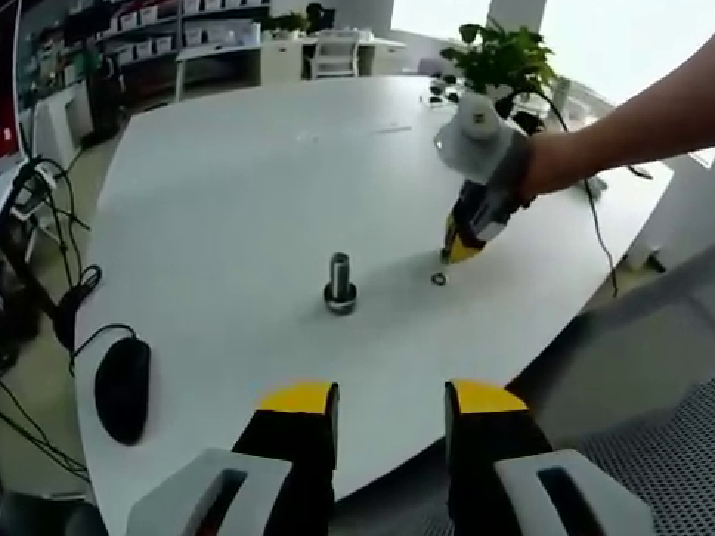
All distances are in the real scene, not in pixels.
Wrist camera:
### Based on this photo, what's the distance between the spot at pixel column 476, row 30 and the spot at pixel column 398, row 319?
That's roughly 1.037 m.

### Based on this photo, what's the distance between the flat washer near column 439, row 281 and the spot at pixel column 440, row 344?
That's roughly 0.091 m.

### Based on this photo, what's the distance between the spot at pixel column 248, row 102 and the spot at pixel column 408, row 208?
That's roughly 0.697 m.

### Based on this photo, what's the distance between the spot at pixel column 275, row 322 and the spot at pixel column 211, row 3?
That's roughly 5.874 m.

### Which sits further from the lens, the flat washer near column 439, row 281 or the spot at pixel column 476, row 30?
I think the spot at pixel column 476, row 30.

